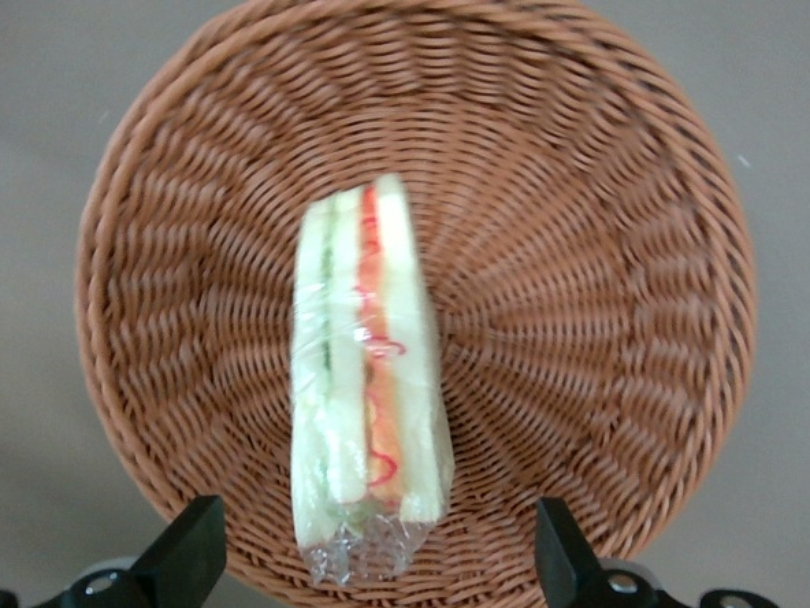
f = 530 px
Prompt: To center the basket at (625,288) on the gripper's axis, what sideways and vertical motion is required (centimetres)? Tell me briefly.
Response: Approximately 11.2 centimeters to the right and 5.9 centimeters up.

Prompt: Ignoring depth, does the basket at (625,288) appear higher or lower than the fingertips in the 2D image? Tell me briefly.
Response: The basket at (625,288) is higher in the 2D image.

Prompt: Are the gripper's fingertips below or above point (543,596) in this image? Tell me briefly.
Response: The gripper's fingertips appear above point (543,596) in the image.

